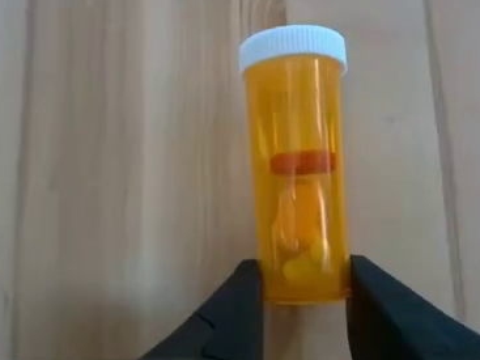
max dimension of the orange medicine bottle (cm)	6.4
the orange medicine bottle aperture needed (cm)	2.1
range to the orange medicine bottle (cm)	9.6
